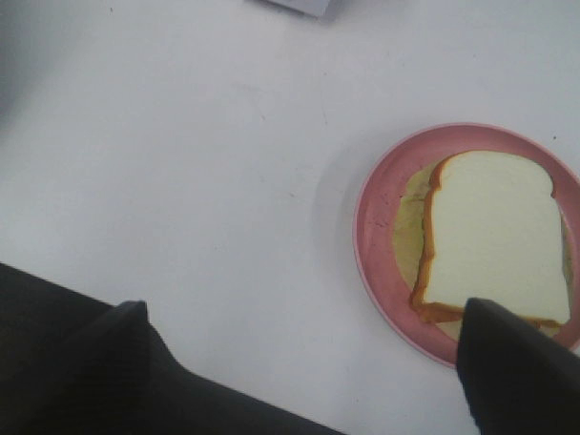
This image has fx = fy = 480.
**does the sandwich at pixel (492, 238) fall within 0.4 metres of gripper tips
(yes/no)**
Yes

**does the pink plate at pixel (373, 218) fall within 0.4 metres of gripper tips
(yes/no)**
Yes

